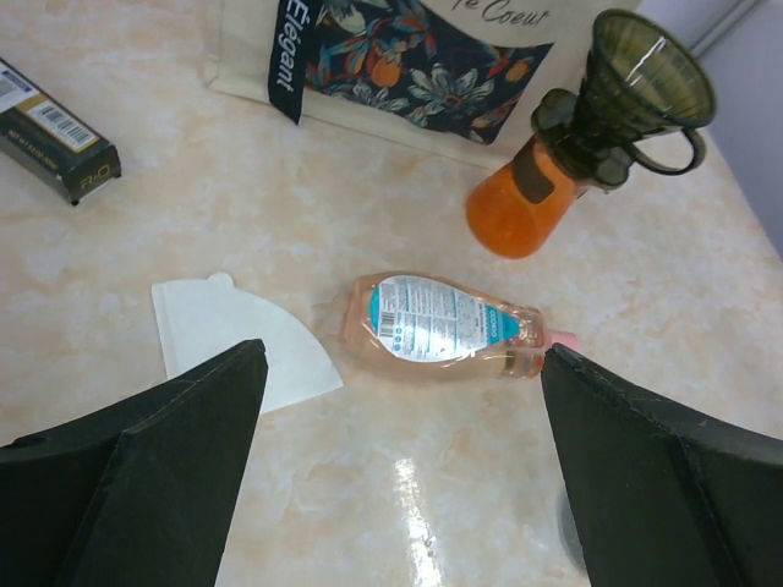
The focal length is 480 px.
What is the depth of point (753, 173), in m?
0.729
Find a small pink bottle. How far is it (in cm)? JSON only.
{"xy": [411, 324], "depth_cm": 35.4}
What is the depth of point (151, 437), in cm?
8.4
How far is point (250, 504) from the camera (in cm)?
31.6
